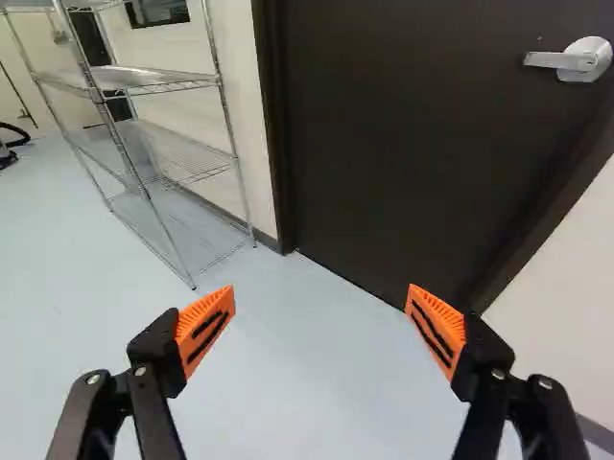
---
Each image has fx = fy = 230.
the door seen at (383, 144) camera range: 0.756 m
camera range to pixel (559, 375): 0.672 m
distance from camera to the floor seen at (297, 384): 0.862 m
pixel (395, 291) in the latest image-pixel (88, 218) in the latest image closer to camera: Pixel (395, 291) in the latest image
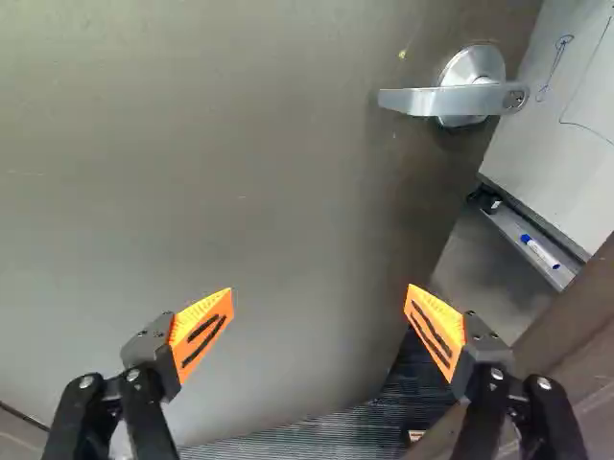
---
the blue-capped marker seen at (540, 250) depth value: 0.544 m
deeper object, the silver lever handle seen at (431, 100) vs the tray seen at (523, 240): The tray
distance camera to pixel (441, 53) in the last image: 0.249 m
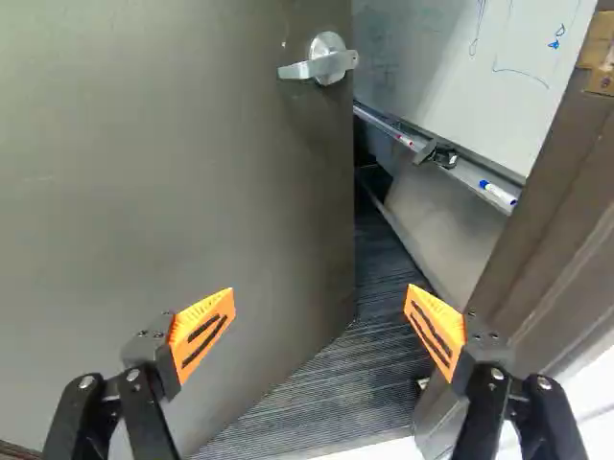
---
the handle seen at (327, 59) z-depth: 0.387 m
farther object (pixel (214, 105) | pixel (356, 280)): Pixel (356, 280)
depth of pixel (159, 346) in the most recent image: 0.113 m
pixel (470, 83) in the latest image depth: 0.668 m
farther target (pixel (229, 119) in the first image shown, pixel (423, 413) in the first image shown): Pixel (229, 119) in the first image shown
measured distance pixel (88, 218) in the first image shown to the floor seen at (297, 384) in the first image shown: 1.928 m
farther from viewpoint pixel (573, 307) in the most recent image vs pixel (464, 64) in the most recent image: Pixel (464, 64) in the most recent image
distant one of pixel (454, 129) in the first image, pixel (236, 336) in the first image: Pixel (236, 336) in the first image
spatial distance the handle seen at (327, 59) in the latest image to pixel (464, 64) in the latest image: 0.565 m
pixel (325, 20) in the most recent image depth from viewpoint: 0.413 m
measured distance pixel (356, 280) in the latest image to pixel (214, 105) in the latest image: 1.101 m
